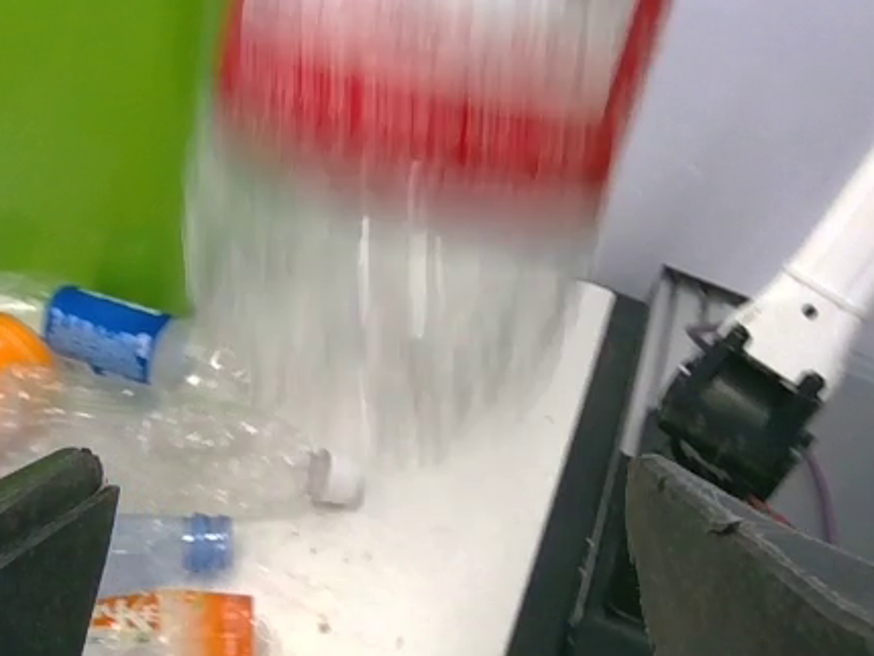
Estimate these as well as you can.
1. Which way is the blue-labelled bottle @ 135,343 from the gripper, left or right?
left
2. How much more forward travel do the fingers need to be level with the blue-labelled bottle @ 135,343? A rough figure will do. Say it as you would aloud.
two hundred sixty-nine millimetres
